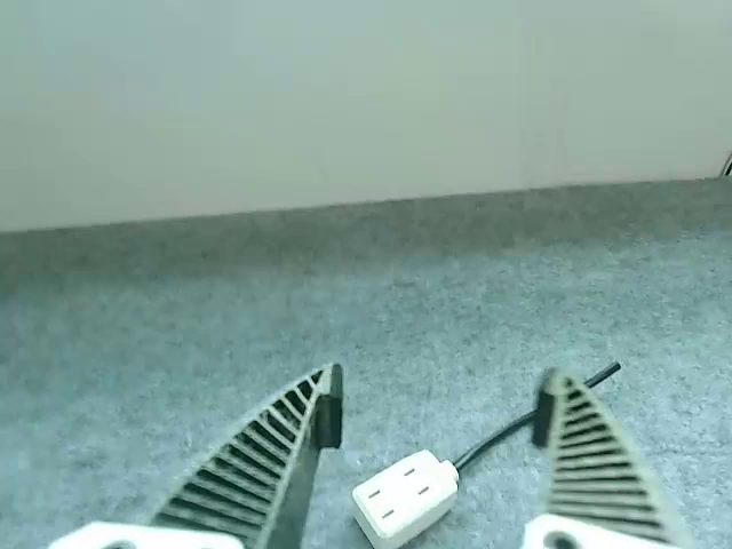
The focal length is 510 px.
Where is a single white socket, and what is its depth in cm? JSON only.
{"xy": [406, 494], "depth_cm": 23.8}
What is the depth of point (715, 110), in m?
0.498
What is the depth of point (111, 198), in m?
0.511
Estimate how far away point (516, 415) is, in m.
0.302
